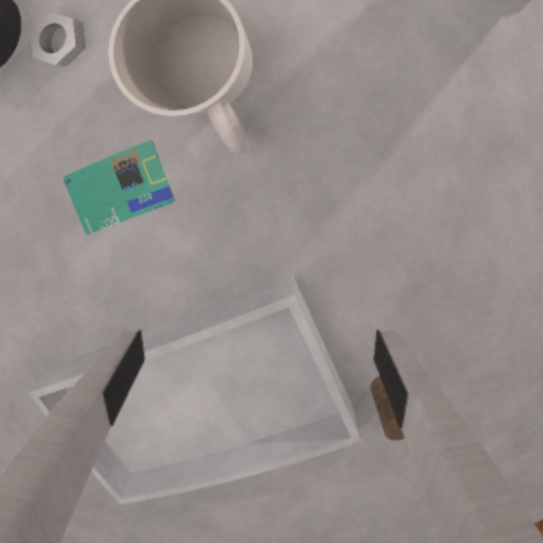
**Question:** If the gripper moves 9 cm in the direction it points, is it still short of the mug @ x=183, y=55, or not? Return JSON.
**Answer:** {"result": true}

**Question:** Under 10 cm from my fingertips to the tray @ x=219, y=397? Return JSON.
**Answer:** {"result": false}

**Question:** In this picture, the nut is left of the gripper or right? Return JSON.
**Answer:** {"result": "left"}

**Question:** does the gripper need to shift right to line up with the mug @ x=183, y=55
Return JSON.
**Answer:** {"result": false}

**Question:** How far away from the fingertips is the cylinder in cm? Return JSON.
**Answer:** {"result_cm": 24.6}

